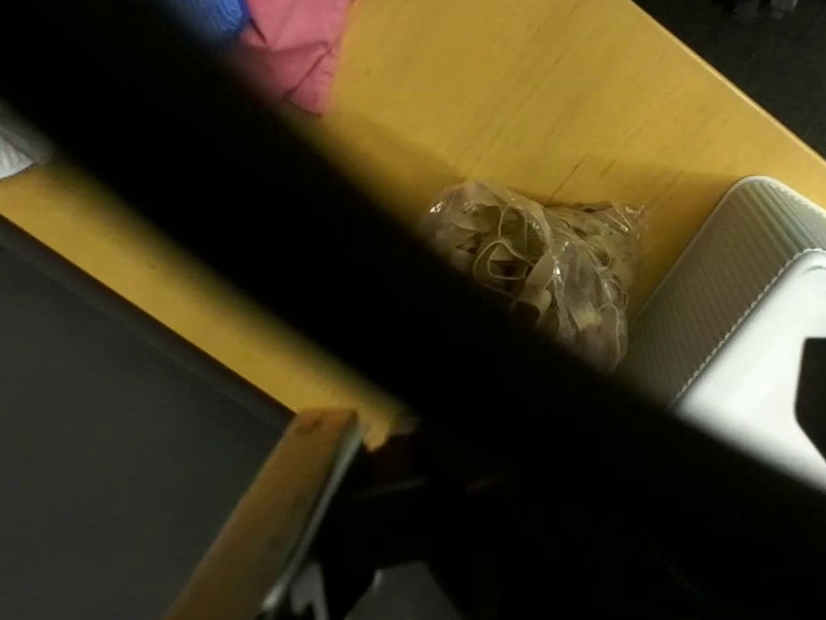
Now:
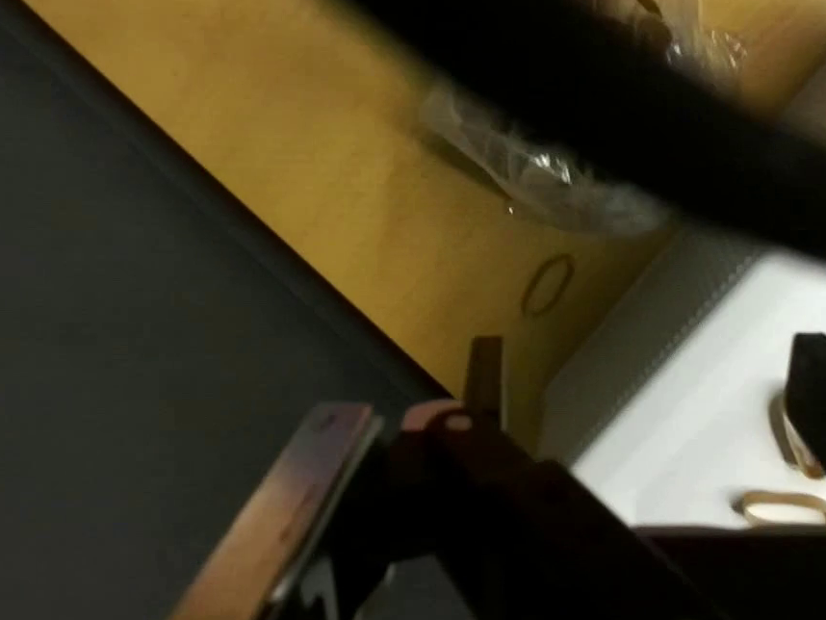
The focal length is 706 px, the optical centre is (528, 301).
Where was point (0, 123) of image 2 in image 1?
[1, 326]
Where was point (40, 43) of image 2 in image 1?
[27, 251]
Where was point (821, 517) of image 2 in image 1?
hidden
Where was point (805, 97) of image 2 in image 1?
[693, 255]
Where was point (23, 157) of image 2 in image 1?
[26, 352]
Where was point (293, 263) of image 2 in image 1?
[279, 410]
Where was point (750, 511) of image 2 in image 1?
hidden
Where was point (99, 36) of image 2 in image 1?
[80, 242]
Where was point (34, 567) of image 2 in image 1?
out of view
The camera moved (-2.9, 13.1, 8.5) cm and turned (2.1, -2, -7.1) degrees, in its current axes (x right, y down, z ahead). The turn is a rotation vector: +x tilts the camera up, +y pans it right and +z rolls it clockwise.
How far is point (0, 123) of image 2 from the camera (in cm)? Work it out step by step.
Match in image 1: (1, 326)
Lens distortion: small
With the camera's turn undone = (1, 326) rotated by (-2.1, 2, 7.1) degrees = (38, 289)
Parallax in y = 289 - 123 = 166 px
Pixels from centre = 289 - 301 = -12 px
Depth = (focal length × move down - pixels from centre × move ahead) / parallax = (706 × 13.1 - (-12) × 8.5) / 166 = (9248.6 - (-102)) / 166 = 9350.6 / 166 = 56.3 cm
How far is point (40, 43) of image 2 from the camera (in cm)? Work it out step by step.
Match in image 1: (27, 251)
Lens distortion: small
With the camera's turn undone = (27, 251) rotated by (-2.1, 2, 7.1) degrees = (73, 219)
Parallax in y = 219 - 43 = 176 px
Pixels from centre = 219 - 301 = -82 px
Depth = (focal length × move down - pixels from centre × move ahead) / parallax = (706 × 13.1 - (-82) × 8.5) / 176 = (9248.6 - (-697)) / 176 = 9945.6 / 176 = 56.5 cm
